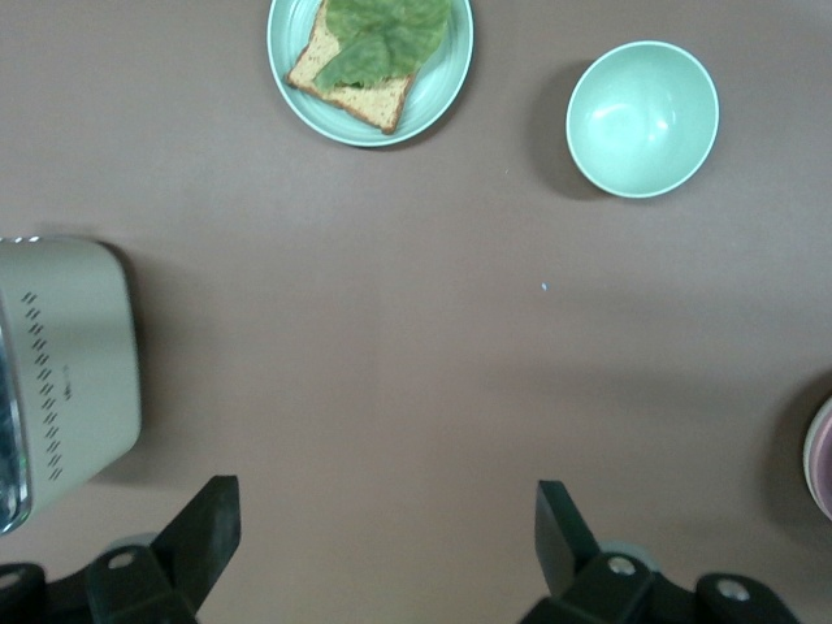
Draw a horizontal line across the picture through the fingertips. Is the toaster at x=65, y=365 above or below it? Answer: above
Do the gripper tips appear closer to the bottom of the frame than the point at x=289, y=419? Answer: yes
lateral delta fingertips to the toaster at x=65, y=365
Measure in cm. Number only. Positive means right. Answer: -31.0
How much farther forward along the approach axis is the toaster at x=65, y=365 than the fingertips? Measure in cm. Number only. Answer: 28.7
